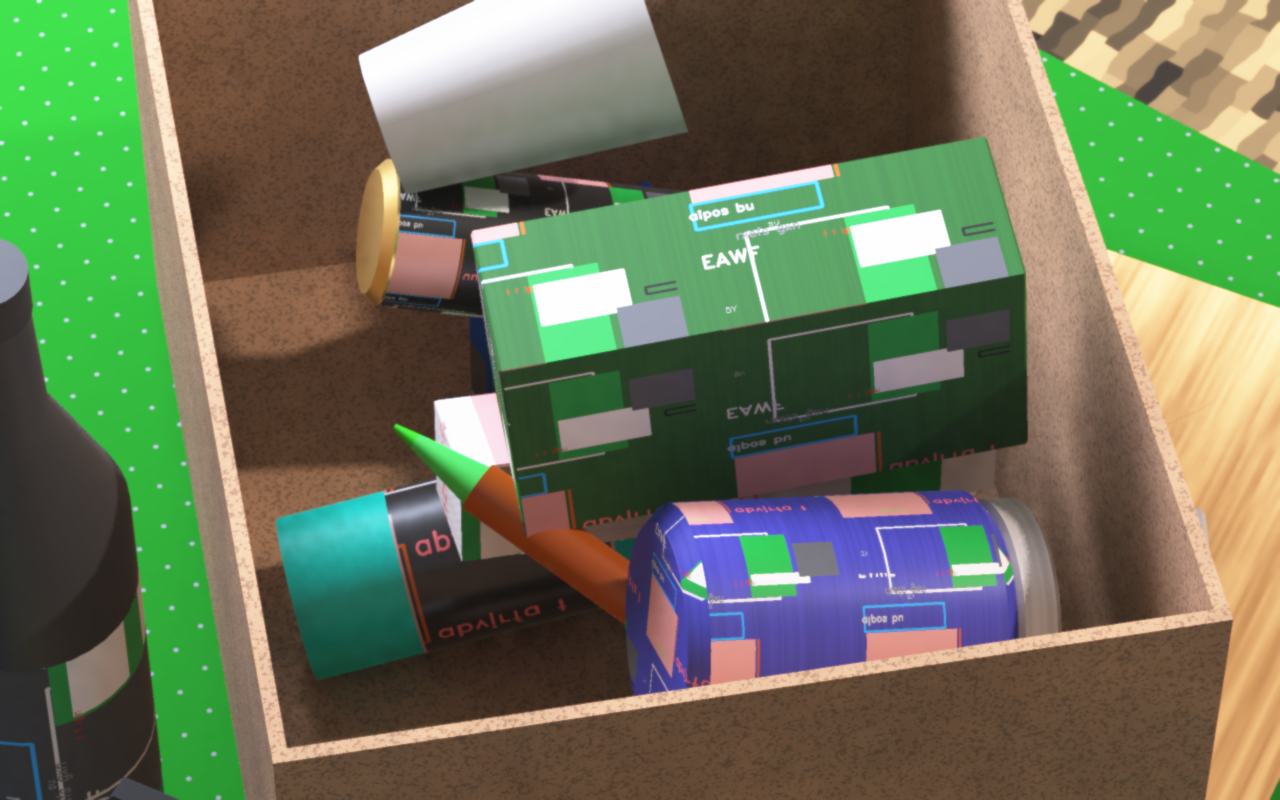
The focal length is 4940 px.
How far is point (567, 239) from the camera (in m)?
1.611
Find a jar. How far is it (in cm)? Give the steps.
Position in the image: (829, 583)
Opposite edges: (626, 603), (1047, 540)
Size in pixels = √((1047 - 626)² + (603 - 540)²) = 426 px
Physical size ≈ 14.0 cm
Depth = focal length × physical size / size in pixels = 4940 × 14.0 / 426 = 162.3 cm
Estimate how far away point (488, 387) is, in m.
1.855
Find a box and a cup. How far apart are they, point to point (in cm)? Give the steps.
Box: pixel (756, 335), depth ≈ 159.0 cm
Cup: pixel (519, 88), depth ≈ 170.3 cm
Offset in the image plane ≈ 11.7 cm
Depth offset = 170.3 - 159.0 = 11.3 cm
Total distance = √(offset in the image plane² + depth offset²) = √(11.7² + 11.3²) = 16.3 cm
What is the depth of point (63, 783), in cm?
165.2
